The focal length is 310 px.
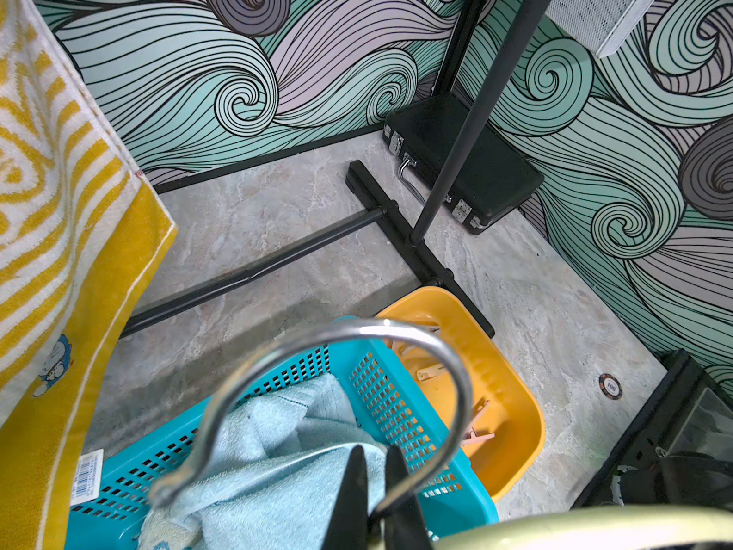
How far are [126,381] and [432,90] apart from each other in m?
0.814

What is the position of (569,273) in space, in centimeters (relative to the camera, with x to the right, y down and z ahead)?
(41.0, -0.2, 61.3)

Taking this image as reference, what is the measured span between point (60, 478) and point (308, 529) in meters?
0.203

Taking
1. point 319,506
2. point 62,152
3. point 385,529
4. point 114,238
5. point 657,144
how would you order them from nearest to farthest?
point 385,529, point 62,152, point 319,506, point 114,238, point 657,144

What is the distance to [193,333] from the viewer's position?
43.2cm

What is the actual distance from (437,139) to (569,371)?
18.42 inches

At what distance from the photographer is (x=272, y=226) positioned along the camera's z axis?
1.758ft

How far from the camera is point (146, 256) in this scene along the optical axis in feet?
1.143

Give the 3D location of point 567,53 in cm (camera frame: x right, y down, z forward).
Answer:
(36.0, -37.0, 55.2)

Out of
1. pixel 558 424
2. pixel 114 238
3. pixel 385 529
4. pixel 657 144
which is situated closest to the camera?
pixel 385 529

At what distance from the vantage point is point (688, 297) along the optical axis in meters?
0.542

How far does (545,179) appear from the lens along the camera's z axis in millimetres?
667

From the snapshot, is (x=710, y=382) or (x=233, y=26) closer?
(x=233, y=26)

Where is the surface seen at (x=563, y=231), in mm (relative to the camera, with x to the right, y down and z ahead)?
(437, -90, 678)

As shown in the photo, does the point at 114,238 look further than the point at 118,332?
No

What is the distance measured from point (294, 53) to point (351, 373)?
1.632 ft

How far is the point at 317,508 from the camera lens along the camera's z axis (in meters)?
0.276

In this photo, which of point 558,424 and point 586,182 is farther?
point 586,182

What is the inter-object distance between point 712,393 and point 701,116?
443 mm

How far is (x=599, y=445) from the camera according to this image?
0.455m

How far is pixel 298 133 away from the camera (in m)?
0.650

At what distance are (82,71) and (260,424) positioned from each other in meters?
0.467

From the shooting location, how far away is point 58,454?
0.263 m
